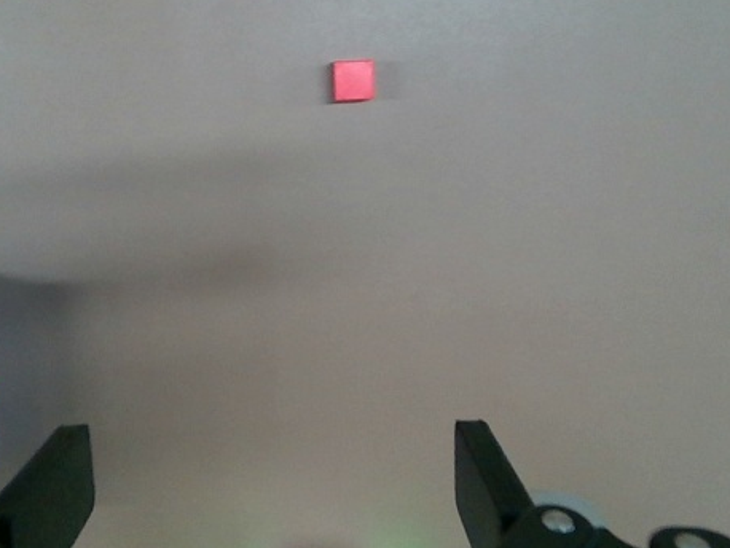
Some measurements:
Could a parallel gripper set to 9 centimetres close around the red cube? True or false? true
